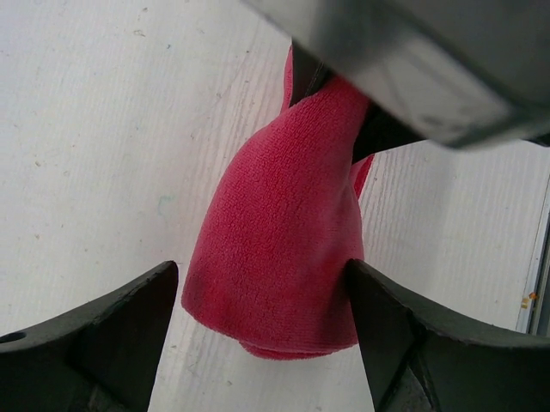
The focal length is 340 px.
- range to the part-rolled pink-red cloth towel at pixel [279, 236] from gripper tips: 0.02 m
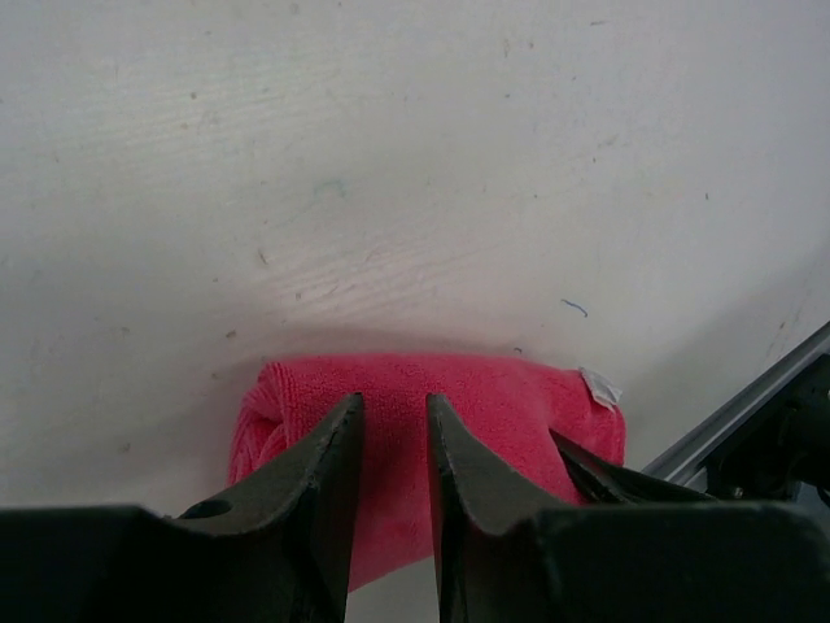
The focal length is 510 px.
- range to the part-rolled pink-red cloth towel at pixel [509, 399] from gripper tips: 0.05 m
